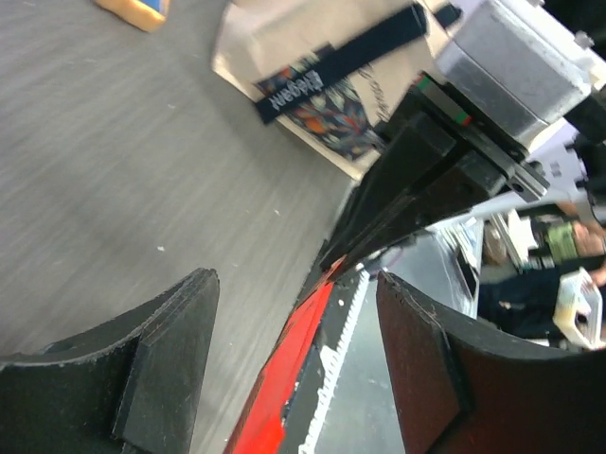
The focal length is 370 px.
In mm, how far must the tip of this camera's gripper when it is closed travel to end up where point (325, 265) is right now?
90

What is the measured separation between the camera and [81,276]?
12.87 inches

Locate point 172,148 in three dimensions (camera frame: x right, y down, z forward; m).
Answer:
(-0.151, -0.092, 0.427)

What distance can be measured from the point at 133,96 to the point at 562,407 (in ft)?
1.477

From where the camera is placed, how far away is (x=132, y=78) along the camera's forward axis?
40.6 centimetres

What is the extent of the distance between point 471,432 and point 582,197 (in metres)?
0.460

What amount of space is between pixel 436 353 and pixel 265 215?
1.458ft

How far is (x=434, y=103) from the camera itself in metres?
0.166

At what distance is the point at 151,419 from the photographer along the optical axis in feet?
0.265

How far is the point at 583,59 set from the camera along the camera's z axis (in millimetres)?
103

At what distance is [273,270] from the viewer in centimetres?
50.2

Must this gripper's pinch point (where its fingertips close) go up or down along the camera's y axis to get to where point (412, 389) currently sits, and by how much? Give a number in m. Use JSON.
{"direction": "down", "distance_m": 0.024}

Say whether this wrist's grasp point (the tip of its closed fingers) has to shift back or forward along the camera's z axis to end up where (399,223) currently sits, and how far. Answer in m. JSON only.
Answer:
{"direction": "forward", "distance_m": 0.054}

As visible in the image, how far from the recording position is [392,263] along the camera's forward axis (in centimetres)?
74.0

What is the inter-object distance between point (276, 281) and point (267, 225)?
0.077 meters

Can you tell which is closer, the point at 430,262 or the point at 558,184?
the point at 558,184

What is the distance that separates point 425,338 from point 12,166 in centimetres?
35.8

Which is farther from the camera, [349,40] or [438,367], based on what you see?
[349,40]

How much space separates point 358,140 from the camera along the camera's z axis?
1.845 ft

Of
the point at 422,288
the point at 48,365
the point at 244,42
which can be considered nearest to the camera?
the point at 48,365

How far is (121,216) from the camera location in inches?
14.37

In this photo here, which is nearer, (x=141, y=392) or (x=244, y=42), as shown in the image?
(x=141, y=392)

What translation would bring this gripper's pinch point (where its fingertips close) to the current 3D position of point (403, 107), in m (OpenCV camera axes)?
(0.051, -0.077, 0.029)

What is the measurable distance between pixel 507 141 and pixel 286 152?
0.439 metres

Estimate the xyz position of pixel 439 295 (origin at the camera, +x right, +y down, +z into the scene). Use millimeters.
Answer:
(322, 158, 879)

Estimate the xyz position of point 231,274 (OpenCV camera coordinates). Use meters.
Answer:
(-0.087, 0.055, 0.450)

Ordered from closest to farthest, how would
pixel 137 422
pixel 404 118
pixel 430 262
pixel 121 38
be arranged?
pixel 137 422
pixel 404 118
pixel 121 38
pixel 430 262
